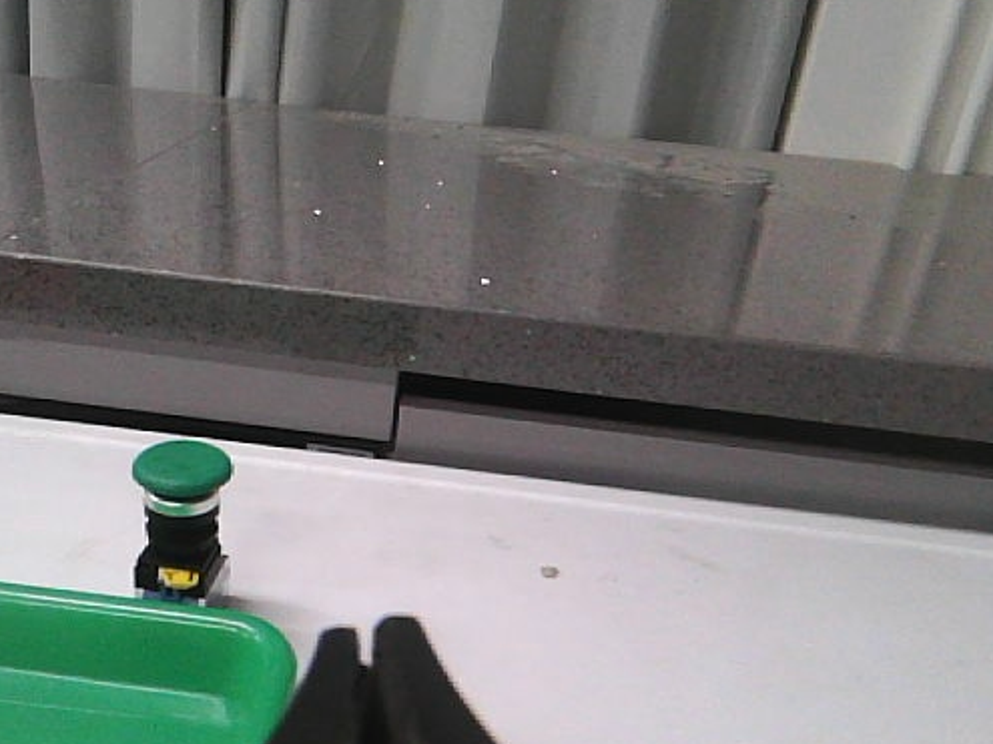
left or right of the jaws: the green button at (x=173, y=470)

left

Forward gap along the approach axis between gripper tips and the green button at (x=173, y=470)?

0.249 metres

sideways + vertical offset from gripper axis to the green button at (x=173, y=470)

0.076 metres to the left; 0.077 metres down

